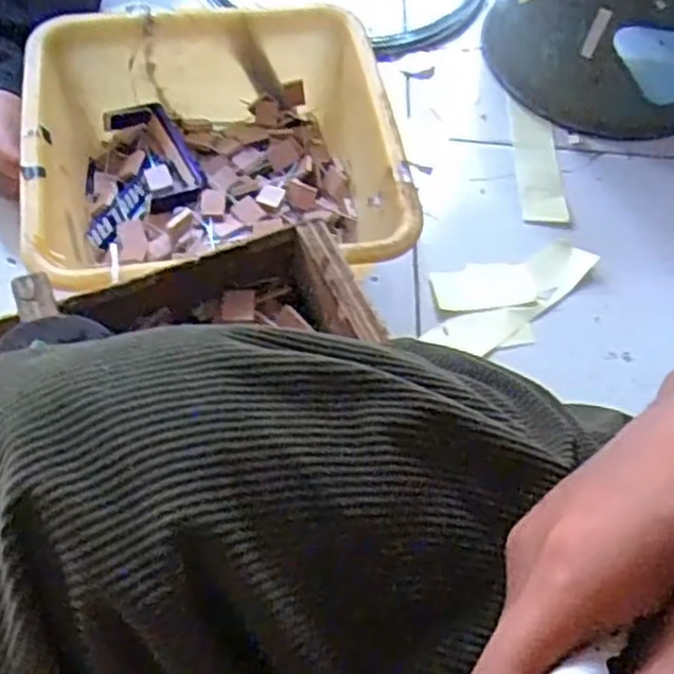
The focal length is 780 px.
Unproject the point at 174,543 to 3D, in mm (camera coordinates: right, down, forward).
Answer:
(-54, 69, 265)

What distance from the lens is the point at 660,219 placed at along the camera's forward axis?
28.46 inches

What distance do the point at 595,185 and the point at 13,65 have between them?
0.535 m

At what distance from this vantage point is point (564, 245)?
0.700 meters

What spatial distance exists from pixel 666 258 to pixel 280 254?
1.291 feet

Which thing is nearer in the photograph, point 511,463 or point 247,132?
point 511,463

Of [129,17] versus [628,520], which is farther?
[129,17]

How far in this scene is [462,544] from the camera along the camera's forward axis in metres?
0.308

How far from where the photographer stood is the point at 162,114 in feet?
2.175

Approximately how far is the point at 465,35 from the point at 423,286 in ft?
1.077

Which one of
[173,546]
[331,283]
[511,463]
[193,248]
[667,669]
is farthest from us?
[193,248]

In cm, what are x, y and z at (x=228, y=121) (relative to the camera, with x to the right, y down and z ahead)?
(-9.8, -19.5, 69.7)

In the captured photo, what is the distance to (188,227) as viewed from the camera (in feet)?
1.978

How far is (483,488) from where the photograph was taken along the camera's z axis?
313mm

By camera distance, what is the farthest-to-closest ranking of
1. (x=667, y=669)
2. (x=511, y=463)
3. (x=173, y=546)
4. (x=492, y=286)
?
(x=492, y=286), (x=511, y=463), (x=173, y=546), (x=667, y=669)

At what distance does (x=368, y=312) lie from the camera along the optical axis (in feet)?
1.452

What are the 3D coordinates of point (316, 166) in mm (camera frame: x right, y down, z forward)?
(-18, -146, 666)

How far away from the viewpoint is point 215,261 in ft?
1.513

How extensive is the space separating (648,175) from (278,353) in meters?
0.592

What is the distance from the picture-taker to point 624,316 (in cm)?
66.6

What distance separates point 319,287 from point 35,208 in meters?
0.207

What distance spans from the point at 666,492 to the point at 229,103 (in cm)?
56.0

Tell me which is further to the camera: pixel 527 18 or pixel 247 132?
pixel 527 18
